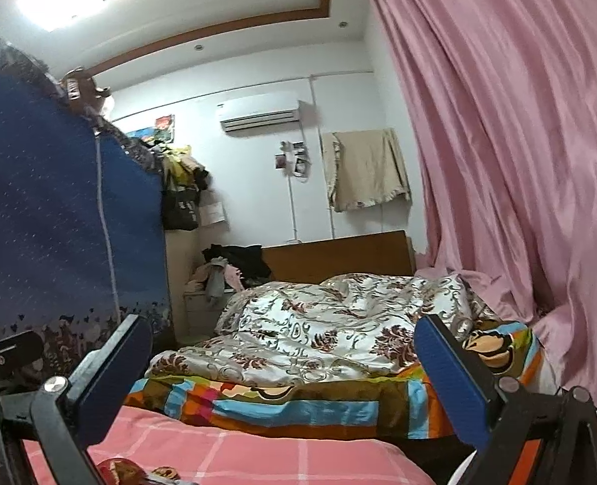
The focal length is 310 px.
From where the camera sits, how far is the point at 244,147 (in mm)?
2960

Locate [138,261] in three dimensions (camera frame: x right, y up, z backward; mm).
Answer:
(-916, -116, -1596)

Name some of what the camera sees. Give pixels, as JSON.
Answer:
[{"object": "red wrapper", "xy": [126, 478]}]

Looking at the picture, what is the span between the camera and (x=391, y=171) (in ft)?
8.831

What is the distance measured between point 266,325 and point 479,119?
136.8 centimetres

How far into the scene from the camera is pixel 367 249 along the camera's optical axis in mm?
2715

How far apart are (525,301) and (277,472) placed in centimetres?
107.1

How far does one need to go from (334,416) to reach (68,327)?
40.23 inches

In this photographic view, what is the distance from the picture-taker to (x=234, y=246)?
2711 millimetres

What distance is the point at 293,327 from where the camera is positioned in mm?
1203

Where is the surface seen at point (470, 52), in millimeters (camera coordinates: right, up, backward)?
(851, 900, -1099)

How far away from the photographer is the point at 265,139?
2958 mm

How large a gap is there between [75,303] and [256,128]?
2496 millimetres

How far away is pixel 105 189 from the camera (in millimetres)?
1344

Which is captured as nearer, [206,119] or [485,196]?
[485,196]

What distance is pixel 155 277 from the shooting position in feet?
5.826

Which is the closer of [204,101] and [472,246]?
[472,246]

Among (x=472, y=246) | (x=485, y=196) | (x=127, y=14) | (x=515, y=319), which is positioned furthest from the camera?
(x=127, y=14)
